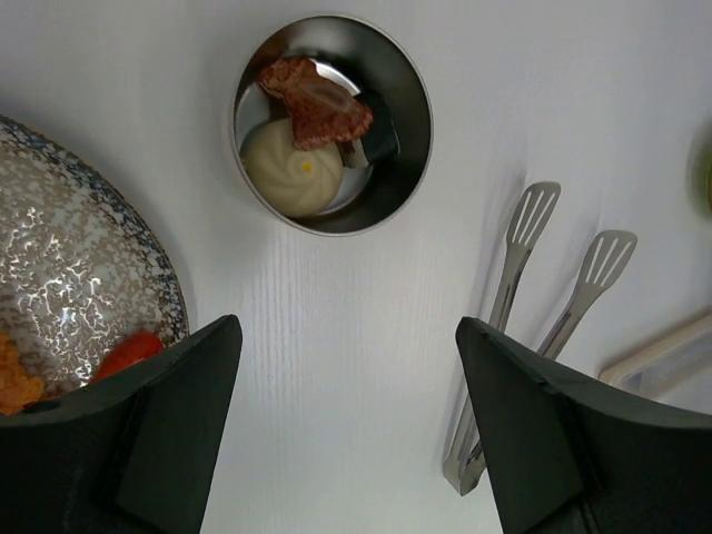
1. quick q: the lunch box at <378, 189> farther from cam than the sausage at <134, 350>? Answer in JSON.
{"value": true}
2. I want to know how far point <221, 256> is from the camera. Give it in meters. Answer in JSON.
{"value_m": 0.279}
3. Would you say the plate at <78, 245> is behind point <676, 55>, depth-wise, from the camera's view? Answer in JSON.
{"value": false}
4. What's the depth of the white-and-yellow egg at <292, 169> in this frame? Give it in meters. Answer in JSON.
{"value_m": 0.246}
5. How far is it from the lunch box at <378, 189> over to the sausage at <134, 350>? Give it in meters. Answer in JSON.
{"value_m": 0.174}
